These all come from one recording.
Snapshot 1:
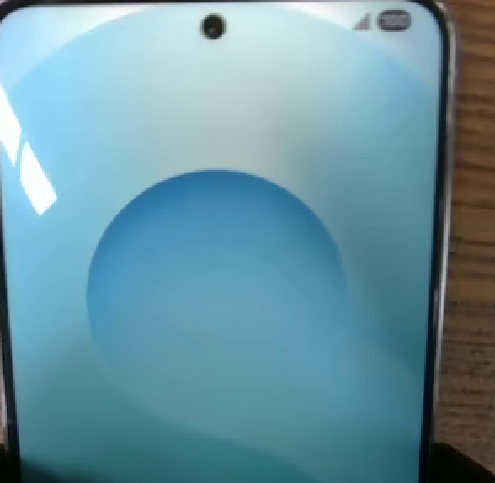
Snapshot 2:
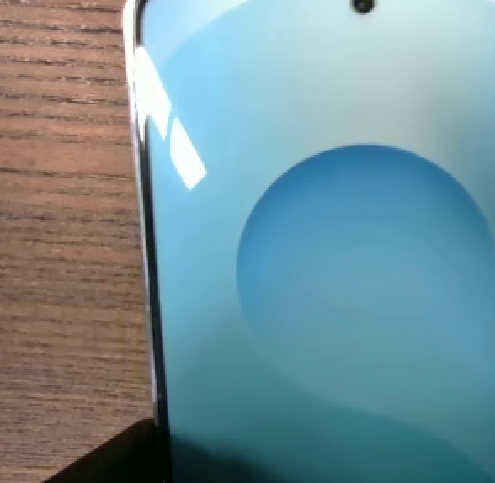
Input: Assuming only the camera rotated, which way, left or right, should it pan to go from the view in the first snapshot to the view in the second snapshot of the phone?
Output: left
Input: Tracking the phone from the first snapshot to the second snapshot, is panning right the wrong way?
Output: no
